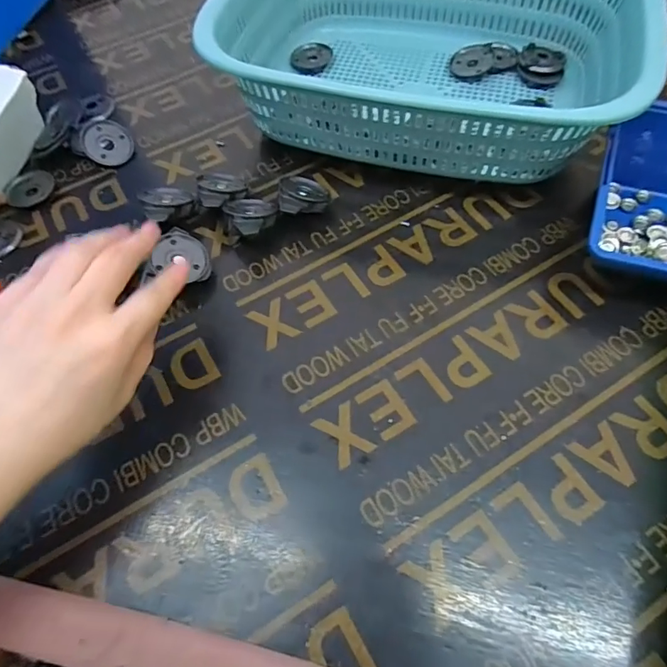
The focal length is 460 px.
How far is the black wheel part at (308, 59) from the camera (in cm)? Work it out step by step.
Opposite edges: (289, 58), (332, 58)
True size ~ 4.3 cm
Size in pixels = 332 - 289 = 43 px
Depth = focal length * true size / size in pixels = 460 * 4.3 / 43 = 46.0 cm
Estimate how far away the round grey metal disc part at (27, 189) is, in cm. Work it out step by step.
Opposite edges: (6, 201), (54, 177)
True size ~ 4.7 cm
Size in pixels = sqrt((54 - 6)**2 + (201 - 177)**2) = 54 px
Depth = focal length * true size / size in pixels = 460 * 4.7 / 54 = 40.0 cm
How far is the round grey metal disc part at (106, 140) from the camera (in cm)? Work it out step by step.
Opposite edges: (79, 143), (134, 143)
True size ~ 5.0 cm
Size in pixels = 134 - 79 = 55 px
Depth = focal length * true size / size in pixels = 460 * 5.0 / 55 = 41.8 cm
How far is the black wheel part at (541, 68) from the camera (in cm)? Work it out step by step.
Opposite edges: (516, 66), (565, 66)
True size ~ 4.6 cm
Size in pixels = 565 - 516 = 49 px
Depth = focal length * true size / size in pixels = 460 * 4.6 / 49 = 43.2 cm
